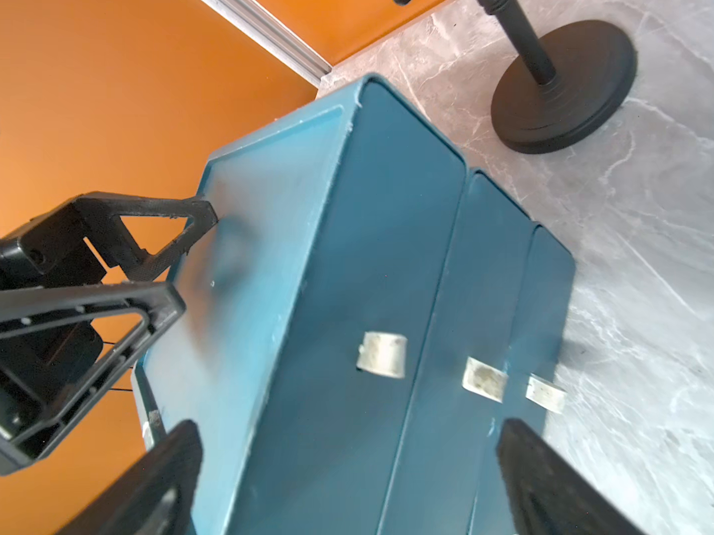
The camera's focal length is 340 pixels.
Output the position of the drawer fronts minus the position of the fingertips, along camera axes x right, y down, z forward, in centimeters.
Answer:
[0.9, -4.4, 3.6]
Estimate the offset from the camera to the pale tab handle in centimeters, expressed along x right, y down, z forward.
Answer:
[1.1, 3.7, 12.5]
